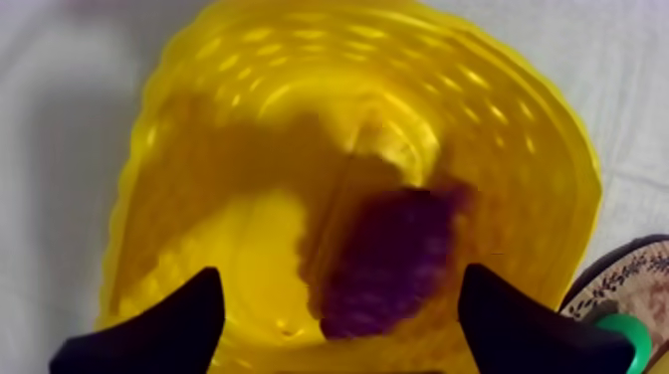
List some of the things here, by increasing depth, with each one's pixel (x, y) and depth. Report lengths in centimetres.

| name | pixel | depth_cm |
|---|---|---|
| yellow plastic basket | [260, 129] | 23.1 |
| green round object | [631, 327] | 24.2 |
| patterned plate | [633, 279] | 27.3 |

